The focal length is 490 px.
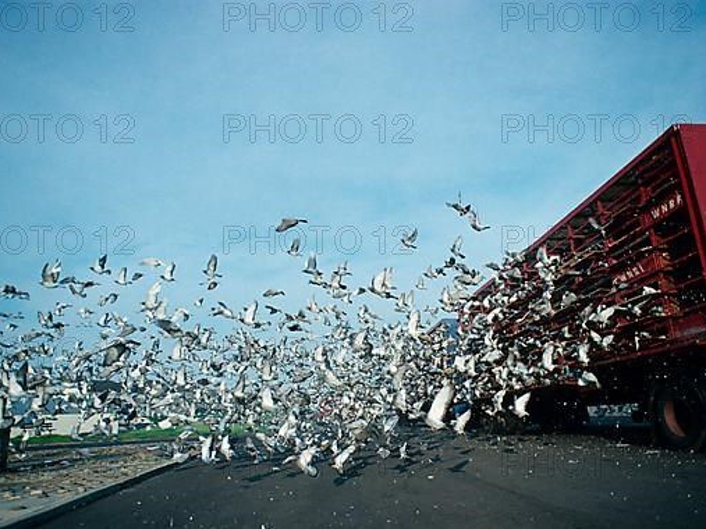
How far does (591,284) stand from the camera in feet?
27.5

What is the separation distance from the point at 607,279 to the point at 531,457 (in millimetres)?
3272

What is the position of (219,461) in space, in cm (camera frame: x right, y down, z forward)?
(-302, 445, 1110)

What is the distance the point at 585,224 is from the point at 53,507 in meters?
8.89

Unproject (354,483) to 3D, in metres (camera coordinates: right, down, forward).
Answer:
(0.02, 3.13, 6.98)

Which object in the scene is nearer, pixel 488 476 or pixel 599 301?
pixel 488 476

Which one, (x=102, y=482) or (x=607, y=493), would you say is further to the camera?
(x=102, y=482)

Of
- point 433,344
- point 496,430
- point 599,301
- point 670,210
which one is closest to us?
point 670,210

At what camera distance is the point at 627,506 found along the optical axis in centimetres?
439

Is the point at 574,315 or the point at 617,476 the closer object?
the point at 617,476

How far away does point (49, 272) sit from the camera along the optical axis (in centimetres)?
676

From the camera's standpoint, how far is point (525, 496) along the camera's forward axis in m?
5.18

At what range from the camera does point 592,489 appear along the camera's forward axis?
205 inches

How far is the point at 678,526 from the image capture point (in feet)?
12.0

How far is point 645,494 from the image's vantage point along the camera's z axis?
4697 millimetres

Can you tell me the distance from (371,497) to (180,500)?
2.66 m

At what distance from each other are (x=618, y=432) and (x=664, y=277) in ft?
21.5

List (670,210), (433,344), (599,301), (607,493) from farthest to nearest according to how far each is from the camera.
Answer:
(433,344) → (599,301) → (670,210) → (607,493)

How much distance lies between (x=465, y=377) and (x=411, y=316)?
410cm

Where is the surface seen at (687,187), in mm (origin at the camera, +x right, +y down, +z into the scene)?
(4360, -1006, 6335)

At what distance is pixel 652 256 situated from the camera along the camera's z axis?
6.94 metres

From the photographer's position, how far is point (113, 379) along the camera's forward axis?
8.51 metres

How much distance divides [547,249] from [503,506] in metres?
6.12
